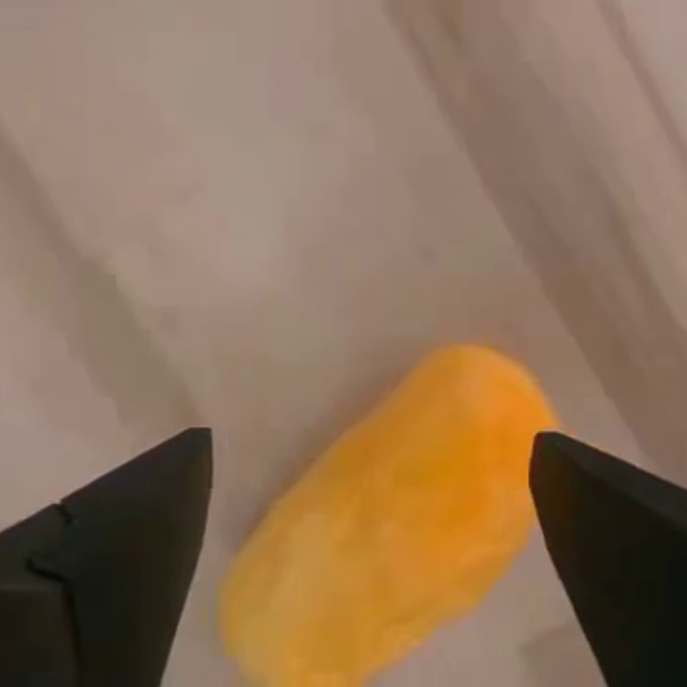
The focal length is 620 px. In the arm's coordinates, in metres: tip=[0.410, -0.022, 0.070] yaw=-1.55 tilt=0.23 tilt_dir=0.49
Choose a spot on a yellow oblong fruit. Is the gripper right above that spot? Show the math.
Yellow oblong fruit: pixel (388, 541)
Spot straight below the gripper: (388, 382)
Offset right in the image ≈ 0.001 m
Offset up in the image ≈ -0.033 m
Image right, in the arm's axes = (cos(yaw), sin(yaw)) = (cos(-1.55), sin(-1.55)) = (0.021, -1.000)
Image up, in the arm's axes = (-sin(yaw), cos(yaw)) = (1.000, 0.021)
Move = offset right * image right + offset up * image up = 0.001 * (0.021, -1.000) + (-0.033) * (1.000, 0.021) = (-0.033, -0.002) m
Goal = tip + move = (0.410, -0.022) + (-0.033, -0.002) = (0.377, -0.024) m
Distance to move = sqrt((-0.033)^2 + (-0.002)^2) = 0.033 m
Lined up (within 0.02 m)? 0.033 >= 0.02, so no
